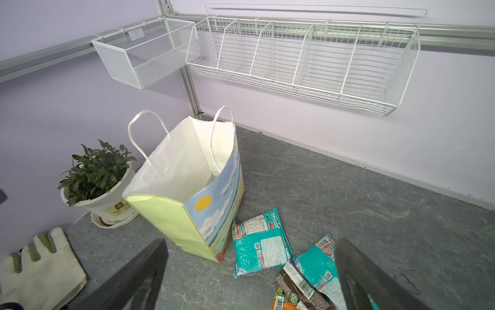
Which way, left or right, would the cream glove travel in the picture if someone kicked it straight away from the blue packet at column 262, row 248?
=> Left.
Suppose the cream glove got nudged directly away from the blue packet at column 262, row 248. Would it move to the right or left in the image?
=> Left.
